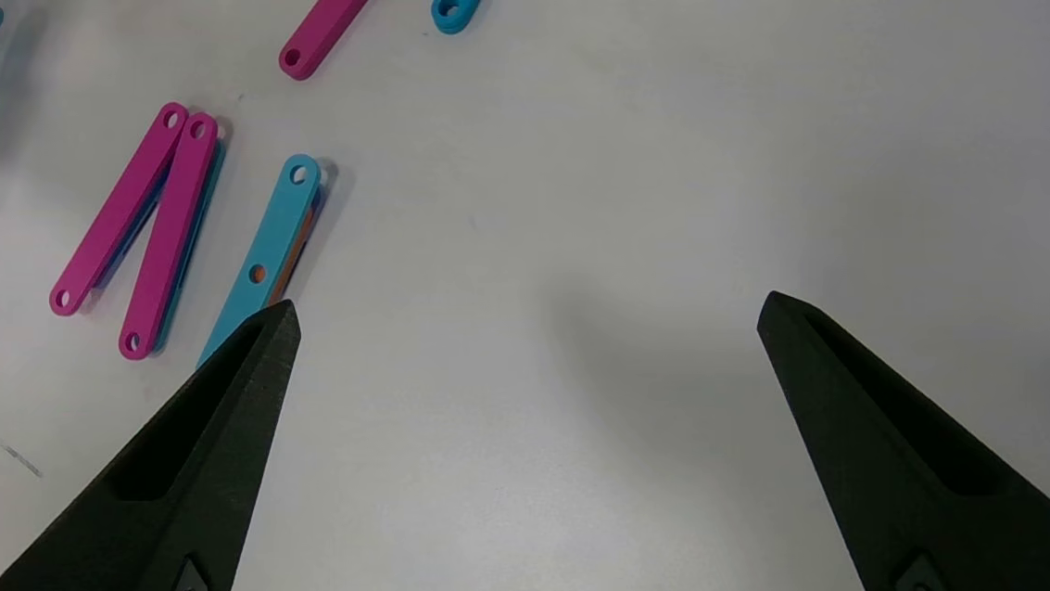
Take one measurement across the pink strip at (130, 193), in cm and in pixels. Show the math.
Actual span ≈ 12.9 cm
Edges: (58, 313), (183, 107)
Apparent span = √((183 - 58)² + (313 - 107)²) = 241 px
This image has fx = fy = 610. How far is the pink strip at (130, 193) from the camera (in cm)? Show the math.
Depth = focal length × actual span / apparent span = 610 × 12.9 / 241 = 32.7 cm
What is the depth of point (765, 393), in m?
0.219
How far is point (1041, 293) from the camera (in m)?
0.198
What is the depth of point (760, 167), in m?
0.230
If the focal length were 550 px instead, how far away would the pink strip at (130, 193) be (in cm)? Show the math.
Depth = focal length × actual span / apparent span = 550 × 12.9 / 241 = 29.4 cm
